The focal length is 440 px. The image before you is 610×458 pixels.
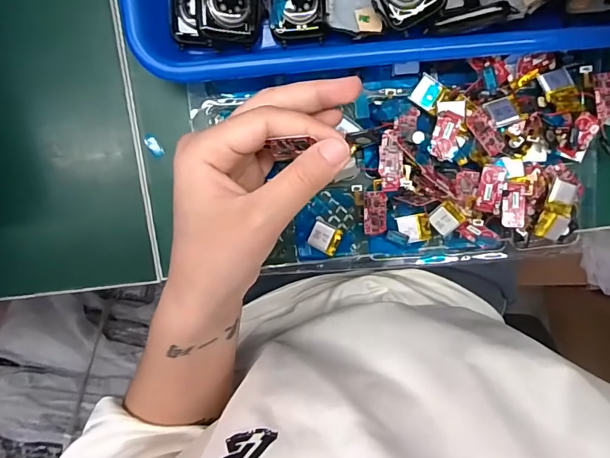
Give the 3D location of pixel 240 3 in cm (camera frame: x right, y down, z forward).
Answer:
(-3.7, -12.9, 25.5)

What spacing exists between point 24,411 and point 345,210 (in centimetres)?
64.6

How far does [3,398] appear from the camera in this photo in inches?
26.23

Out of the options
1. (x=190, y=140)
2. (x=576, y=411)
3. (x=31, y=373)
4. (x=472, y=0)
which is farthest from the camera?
(x=31, y=373)

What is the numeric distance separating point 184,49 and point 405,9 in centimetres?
13.2

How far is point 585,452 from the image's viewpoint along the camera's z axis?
21.6cm

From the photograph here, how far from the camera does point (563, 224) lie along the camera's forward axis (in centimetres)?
29.2

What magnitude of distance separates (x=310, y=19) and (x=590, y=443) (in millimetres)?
278

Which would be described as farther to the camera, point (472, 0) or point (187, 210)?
point (472, 0)

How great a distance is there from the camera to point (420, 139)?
0.268m

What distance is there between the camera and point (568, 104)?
27.3 cm

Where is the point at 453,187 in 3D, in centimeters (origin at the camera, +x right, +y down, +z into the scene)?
(9.8, -2.7, 28.6)

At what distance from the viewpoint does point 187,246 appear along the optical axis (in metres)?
0.218

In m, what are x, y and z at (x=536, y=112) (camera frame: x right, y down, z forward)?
(0.148, -0.074, 0.276)

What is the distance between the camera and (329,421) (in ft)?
0.810

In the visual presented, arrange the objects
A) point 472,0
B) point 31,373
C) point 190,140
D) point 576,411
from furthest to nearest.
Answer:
point 31,373 > point 472,0 > point 576,411 > point 190,140

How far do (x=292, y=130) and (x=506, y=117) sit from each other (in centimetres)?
14.5

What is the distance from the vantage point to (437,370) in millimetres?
261

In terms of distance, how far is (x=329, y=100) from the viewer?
0.751ft

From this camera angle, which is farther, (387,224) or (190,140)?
(387,224)

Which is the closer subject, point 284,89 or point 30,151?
point 284,89

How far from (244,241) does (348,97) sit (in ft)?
0.305

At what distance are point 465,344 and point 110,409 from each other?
0.260 metres
